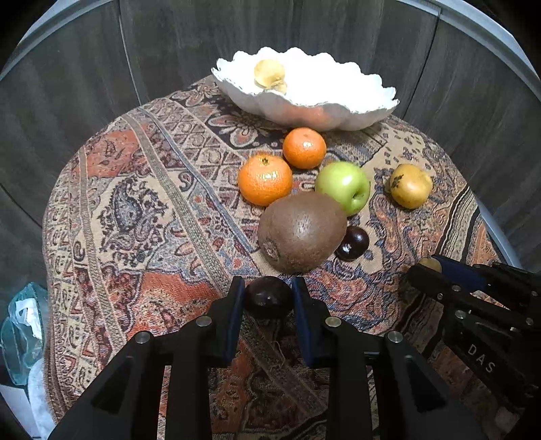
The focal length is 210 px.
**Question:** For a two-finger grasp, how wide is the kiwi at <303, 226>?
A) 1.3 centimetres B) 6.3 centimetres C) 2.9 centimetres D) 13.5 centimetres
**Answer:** B)

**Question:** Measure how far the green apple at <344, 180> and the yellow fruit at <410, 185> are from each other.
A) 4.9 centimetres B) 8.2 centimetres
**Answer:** B)

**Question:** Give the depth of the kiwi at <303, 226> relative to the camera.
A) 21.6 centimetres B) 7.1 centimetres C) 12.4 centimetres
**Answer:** C)

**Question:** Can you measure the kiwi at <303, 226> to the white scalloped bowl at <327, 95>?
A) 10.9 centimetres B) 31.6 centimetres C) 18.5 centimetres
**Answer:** B)

